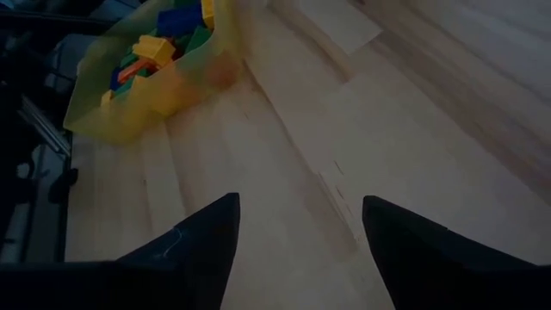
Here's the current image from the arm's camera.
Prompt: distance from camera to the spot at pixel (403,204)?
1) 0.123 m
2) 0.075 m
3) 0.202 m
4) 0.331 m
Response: 3

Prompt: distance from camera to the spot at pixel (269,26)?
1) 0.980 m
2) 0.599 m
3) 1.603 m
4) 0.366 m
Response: 4

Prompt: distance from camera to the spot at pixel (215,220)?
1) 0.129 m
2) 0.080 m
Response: 2

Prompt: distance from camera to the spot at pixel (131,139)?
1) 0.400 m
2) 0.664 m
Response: 1

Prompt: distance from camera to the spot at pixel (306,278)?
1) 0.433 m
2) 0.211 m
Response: 2

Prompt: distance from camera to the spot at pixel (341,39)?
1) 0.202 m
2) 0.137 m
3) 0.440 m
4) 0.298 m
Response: 4

